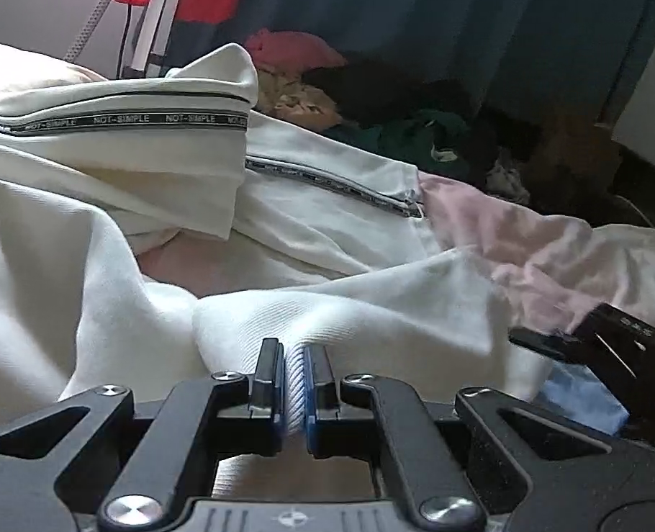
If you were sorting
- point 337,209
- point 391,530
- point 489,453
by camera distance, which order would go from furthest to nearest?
point 337,209 > point 489,453 > point 391,530

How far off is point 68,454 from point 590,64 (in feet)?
7.11

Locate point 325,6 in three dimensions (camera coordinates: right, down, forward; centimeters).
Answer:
(0.3, -83.6, 159.4)

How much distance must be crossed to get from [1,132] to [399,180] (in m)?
0.49

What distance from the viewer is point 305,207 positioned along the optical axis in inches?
21.87

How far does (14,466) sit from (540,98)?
6.779 ft

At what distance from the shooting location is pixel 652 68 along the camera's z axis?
5.752 feet

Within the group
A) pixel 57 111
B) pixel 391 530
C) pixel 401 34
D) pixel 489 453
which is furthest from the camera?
pixel 401 34

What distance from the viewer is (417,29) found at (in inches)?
65.67

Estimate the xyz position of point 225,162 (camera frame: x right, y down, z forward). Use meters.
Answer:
(-0.081, -0.082, 0.419)

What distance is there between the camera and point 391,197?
0.64 metres

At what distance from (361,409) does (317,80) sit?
142.7 centimetres

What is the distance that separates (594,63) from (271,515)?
7.118 feet

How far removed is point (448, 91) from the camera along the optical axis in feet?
5.17

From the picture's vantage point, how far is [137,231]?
0.39 metres

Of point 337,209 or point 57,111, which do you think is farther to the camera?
point 337,209

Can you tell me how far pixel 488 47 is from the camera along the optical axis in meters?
1.71

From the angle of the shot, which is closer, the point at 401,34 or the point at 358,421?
the point at 358,421

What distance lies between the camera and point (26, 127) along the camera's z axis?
34.7 centimetres

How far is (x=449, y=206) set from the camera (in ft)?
2.25

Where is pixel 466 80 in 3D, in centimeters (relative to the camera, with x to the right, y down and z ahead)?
(49.4, -64.1, 176.2)

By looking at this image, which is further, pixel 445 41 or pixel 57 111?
pixel 445 41

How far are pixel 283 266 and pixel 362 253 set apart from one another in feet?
0.34
